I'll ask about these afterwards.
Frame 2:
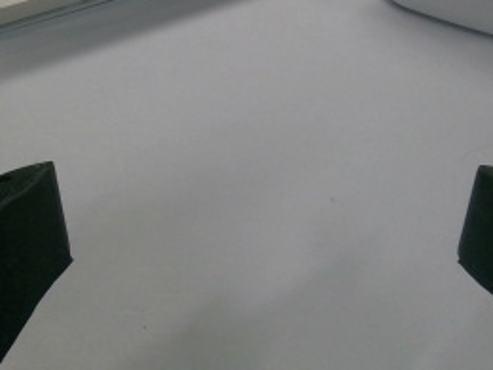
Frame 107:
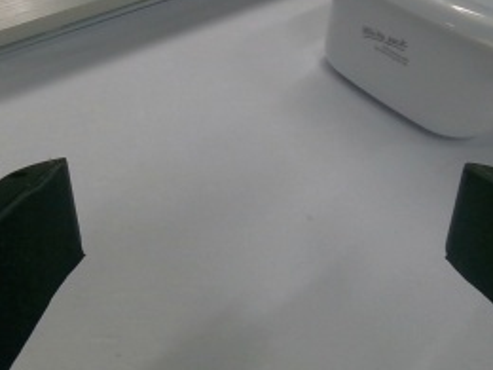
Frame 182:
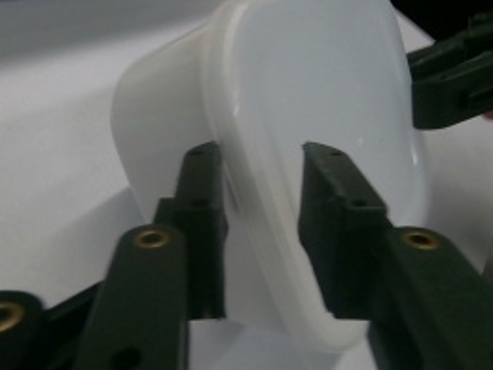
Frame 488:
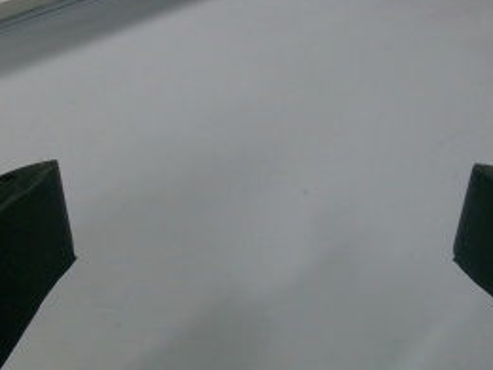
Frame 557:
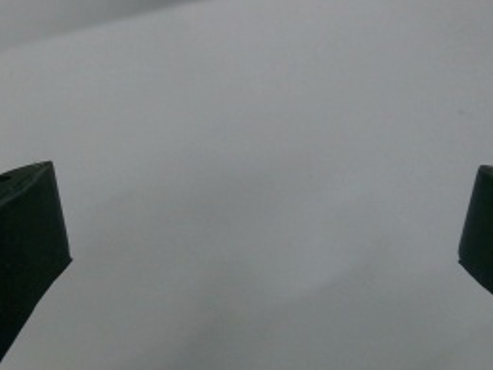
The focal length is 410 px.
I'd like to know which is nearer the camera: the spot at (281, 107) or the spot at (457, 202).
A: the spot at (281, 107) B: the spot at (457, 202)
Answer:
B
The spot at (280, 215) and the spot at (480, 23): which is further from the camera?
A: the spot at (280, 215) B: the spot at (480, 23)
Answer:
B
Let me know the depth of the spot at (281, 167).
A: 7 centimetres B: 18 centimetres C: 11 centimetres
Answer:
B
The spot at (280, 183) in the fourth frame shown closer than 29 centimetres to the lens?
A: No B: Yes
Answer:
B
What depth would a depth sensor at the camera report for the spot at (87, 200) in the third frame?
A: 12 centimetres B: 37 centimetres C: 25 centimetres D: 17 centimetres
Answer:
D
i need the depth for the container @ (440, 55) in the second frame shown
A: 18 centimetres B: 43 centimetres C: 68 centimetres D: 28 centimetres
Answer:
A
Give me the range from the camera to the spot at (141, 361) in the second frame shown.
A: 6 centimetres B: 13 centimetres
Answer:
B
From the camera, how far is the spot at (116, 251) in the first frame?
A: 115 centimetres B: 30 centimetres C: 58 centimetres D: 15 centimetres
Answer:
D
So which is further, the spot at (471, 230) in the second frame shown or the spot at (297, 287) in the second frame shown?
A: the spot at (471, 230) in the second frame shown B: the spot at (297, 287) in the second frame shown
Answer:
B
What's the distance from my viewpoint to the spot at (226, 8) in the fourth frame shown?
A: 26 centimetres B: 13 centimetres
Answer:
A
